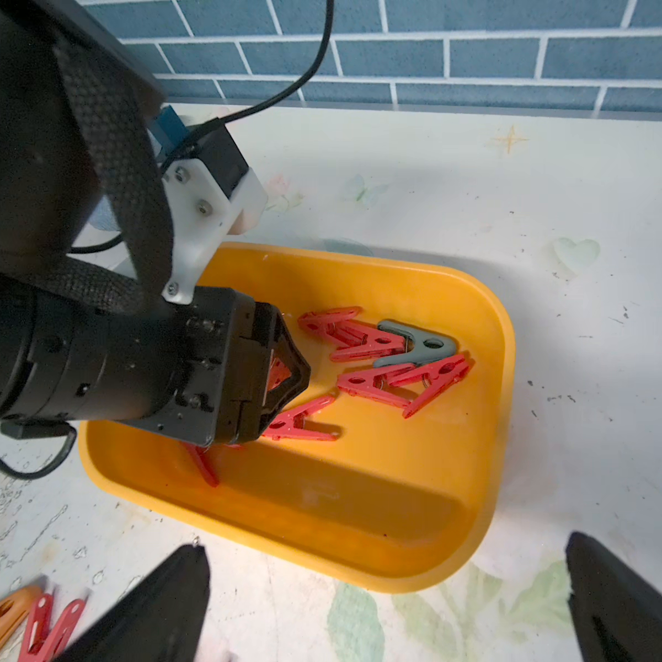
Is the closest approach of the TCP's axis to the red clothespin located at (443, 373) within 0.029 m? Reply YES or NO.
NO
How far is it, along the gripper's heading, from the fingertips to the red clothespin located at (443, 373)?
160 mm
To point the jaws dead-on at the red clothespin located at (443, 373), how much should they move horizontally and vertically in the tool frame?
right by 45 mm; down by 45 mm
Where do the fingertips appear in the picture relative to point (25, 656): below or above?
above
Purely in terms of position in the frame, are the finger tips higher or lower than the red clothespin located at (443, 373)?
lower
